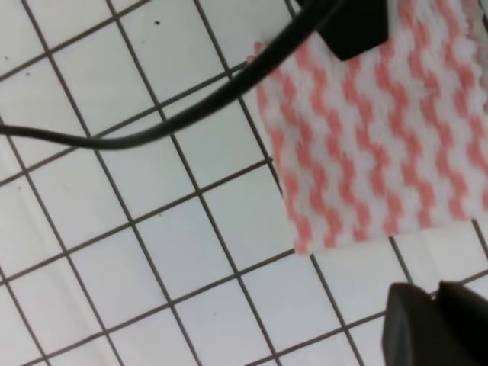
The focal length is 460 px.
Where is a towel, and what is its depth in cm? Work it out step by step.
Position in the image: (374, 137)
Edge pixels: (367, 51), (404, 231)
Span in pixels = sqrt((404 - 367)^2 + (231 - 51)^2) = 184 px
Real span: about 9.2 cm
Depth = focal length * real span / span in pixels = 460 * 9.2 / 184 = 23.0 cm
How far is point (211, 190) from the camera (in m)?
0.246
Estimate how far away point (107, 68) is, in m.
0.241
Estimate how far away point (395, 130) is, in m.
0.230
